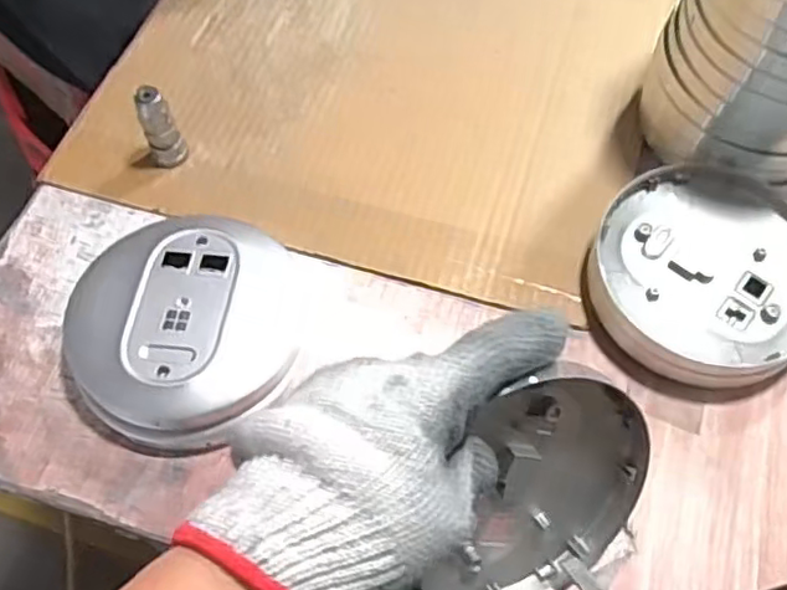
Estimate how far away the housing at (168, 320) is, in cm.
44.4
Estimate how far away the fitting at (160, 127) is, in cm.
48.8
